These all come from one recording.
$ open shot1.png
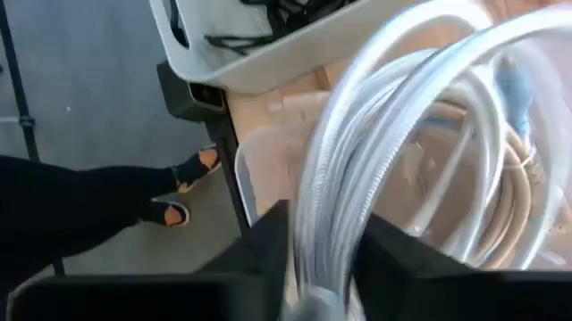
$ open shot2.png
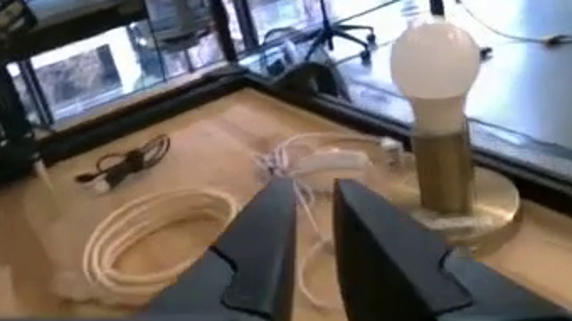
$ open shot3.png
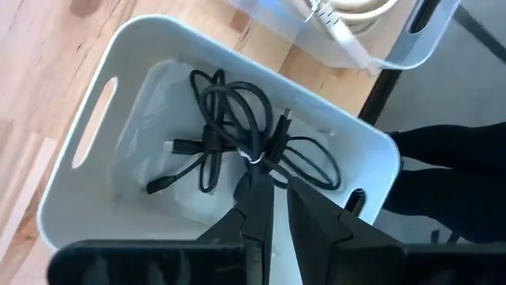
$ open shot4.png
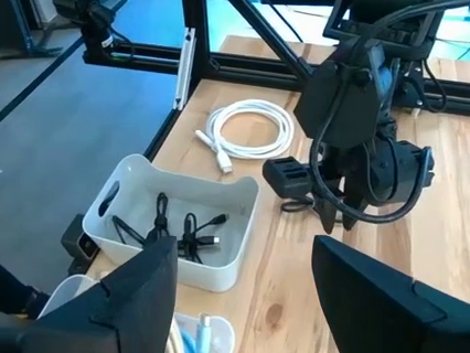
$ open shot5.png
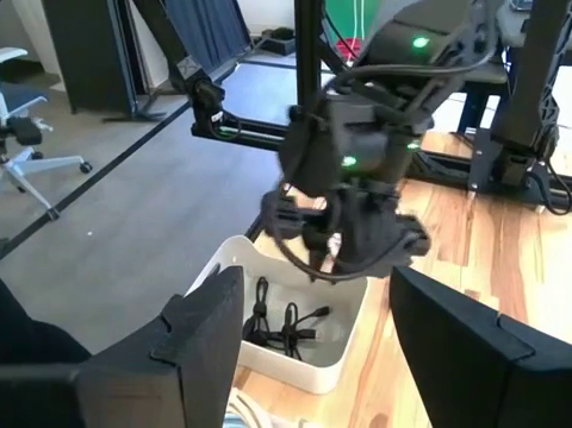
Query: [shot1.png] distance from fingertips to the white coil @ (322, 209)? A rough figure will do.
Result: 1 in
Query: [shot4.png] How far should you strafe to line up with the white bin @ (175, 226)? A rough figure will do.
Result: 3 in to the left
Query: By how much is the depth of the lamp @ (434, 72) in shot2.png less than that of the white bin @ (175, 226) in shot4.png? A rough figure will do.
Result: 7 in
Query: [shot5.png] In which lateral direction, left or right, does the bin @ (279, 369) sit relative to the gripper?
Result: left
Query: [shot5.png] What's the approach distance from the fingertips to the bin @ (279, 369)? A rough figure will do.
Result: 10 in
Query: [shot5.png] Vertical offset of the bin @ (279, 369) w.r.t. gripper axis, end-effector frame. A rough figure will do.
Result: 10 in down
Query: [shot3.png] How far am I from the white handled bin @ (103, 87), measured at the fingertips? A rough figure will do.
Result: 4 in
